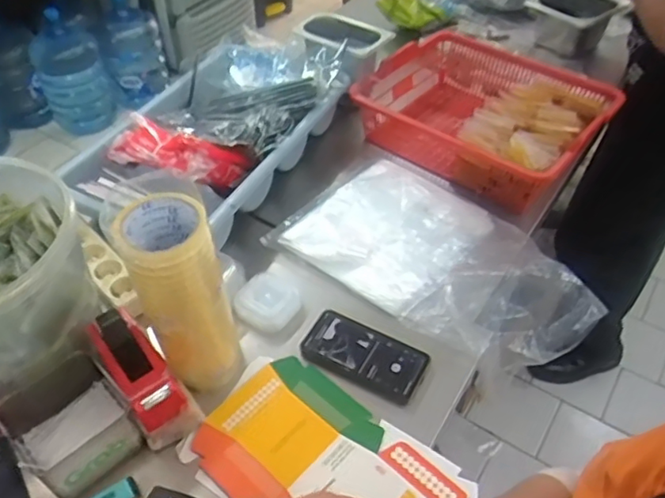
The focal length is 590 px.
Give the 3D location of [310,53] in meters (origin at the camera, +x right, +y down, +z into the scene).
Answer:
(-0.042, -0.380, 1.153)

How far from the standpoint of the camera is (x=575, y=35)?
52.00 inches

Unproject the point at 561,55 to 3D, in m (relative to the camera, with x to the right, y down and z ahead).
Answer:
(0.518, -0.437, 1.342)

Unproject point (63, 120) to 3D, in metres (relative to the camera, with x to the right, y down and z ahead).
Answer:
(-1.199, -0.574, 2.651)

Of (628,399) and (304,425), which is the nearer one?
(304,425)

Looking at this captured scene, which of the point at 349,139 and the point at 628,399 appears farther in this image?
the point at 628,399

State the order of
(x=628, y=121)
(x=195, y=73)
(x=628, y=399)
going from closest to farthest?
(x=195, y=73)
(x=628, y=121)
(x=628, y=399)

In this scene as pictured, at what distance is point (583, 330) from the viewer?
2.442 feet

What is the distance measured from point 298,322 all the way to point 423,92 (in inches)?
25.06

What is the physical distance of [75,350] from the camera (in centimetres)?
71.0

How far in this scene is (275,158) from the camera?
3.135ft

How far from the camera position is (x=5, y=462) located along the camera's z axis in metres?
0.594

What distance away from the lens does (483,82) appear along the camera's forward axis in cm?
124.8

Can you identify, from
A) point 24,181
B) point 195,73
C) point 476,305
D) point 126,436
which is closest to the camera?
point 126,436

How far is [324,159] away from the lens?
44.36 inches

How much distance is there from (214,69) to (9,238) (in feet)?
1.762

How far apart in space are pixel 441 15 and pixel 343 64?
1.506ft

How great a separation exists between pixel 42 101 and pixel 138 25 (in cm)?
56.1

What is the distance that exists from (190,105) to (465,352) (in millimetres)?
638

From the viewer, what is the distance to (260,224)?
0.967 meters

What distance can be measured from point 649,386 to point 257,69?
4.852ft

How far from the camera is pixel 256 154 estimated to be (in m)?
0.954
